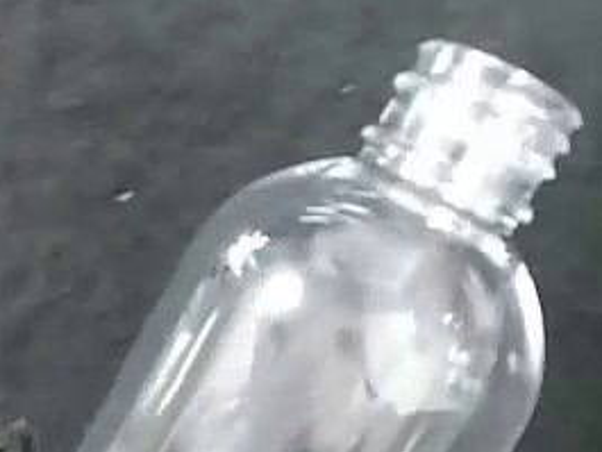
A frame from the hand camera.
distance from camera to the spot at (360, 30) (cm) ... 14.2
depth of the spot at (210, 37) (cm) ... 14.9
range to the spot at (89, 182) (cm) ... 15.3
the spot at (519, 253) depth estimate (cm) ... 13.2
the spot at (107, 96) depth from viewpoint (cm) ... 15.3
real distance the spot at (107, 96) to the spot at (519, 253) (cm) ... 6.3
